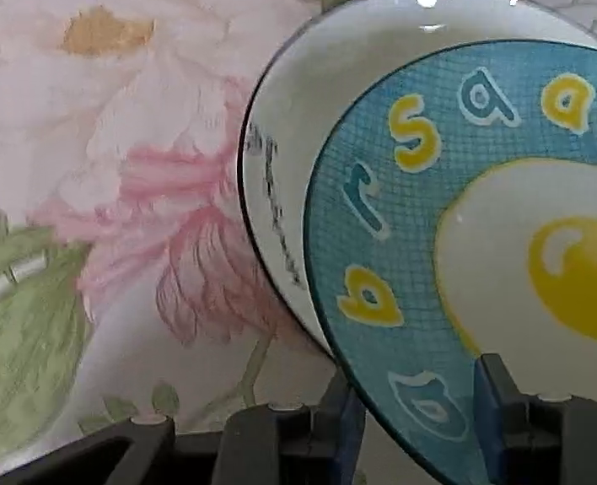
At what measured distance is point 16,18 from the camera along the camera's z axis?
0.929 feet

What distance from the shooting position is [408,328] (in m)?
0.178

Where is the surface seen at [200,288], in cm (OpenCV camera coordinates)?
(-3.7, 1.7, 23.6)

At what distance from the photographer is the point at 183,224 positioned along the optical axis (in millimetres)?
246

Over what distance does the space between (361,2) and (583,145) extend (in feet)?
0.353

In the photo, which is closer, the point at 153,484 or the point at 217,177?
the point at 153,484

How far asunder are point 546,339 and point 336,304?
73mm

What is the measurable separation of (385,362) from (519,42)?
5.47 inches

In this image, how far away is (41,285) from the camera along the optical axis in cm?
23.0

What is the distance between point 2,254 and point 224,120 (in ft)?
0.358

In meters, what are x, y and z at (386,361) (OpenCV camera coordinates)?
(0.022, 0.031, 0.161)

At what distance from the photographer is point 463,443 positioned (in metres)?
0.144

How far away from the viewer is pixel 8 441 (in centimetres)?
20.4

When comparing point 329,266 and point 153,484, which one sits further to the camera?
point 329,266

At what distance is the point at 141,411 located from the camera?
21.4 centimetres

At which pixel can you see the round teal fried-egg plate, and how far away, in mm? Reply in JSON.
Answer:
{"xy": [586, 248], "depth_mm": 207}

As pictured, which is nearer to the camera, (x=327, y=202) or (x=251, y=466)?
(x=251, y=466)

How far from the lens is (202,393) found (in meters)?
0.219

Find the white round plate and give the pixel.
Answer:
(375,62)
